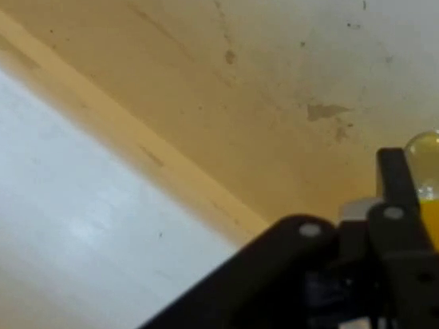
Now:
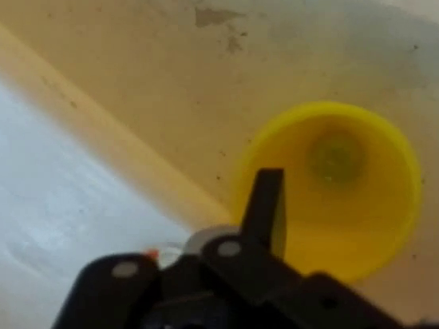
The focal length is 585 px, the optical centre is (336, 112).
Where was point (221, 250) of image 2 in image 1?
on the gripper
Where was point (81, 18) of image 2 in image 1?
[209, 115]
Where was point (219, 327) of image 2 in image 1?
on the gripper
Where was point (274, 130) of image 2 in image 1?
hidden
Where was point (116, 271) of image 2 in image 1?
on the gripper
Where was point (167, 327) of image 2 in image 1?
on the gripper
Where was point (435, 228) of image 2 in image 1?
out of view
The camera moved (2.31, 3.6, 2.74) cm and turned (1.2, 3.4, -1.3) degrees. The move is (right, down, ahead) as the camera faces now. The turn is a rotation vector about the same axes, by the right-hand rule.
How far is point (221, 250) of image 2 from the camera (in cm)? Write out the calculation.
Same point in image 1: it moves with the camera, so can't triangulate
Depth ≈ 11.4 cm
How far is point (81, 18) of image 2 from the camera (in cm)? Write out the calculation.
Same point in image 1: (209, 115)
Lens distortion: small
With the camera's turn undone = (209, 115) rotated by (-1.2, -3.4, 1.3) degrees = (172, 124)
Disparity in y = 124 − 18 = 106 px
Pixels from centre = 124 − 112 = 12 px
Depth = (focal length × move down − pixels from centre × move ahead) ÷ disparity = (585 × 3.6 − 12 × 2.74) ÷ 106 = (2106 − 32.88) ÷ 106 = 2073.12 ÷ 106 = 19.6 cm
